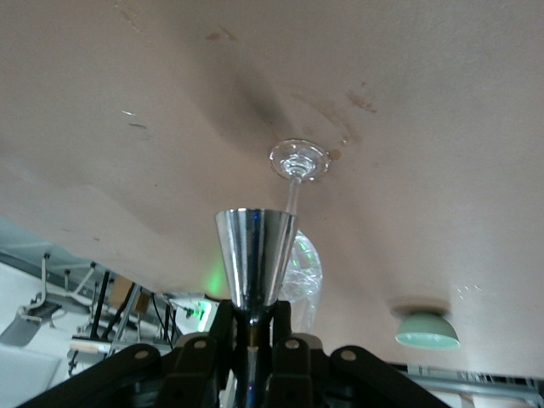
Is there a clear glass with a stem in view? Yes, a clear stemmed glass is in view.
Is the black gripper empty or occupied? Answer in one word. Occupied
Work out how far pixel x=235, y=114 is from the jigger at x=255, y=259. 0.232 m.
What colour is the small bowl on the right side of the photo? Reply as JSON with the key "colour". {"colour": "green"}
